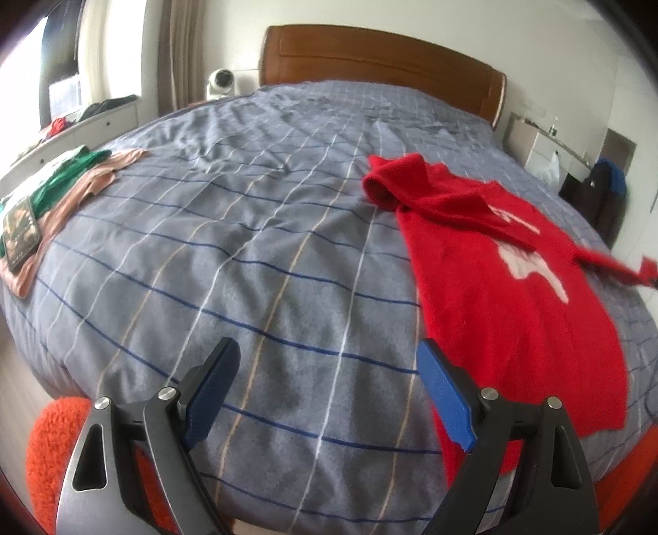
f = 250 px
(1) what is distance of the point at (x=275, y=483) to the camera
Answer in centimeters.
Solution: 9.8 cm
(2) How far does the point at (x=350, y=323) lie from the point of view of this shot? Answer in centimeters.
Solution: 15.8 cm
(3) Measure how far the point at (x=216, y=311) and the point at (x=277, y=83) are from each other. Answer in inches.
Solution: 75.9 in
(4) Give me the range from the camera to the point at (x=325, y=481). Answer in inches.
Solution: 4.0 in
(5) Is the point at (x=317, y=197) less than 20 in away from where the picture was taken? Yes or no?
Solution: Yes
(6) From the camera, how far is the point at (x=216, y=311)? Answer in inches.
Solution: 5.9 in
